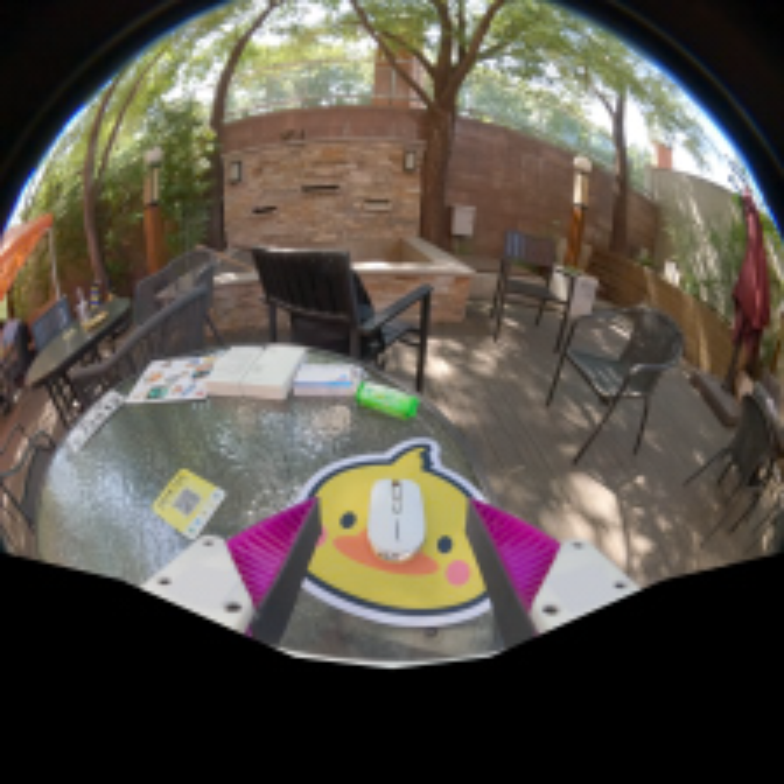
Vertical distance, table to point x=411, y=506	2.5 cm.
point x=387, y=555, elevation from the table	1.5 cm.
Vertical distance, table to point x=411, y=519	2.6 cm.
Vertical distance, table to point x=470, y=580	0.0 cm.
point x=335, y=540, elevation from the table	0.0 cm.
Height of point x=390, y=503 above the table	2.3 cm.
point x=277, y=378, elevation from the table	2.7 cm.
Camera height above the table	29.2 cm.
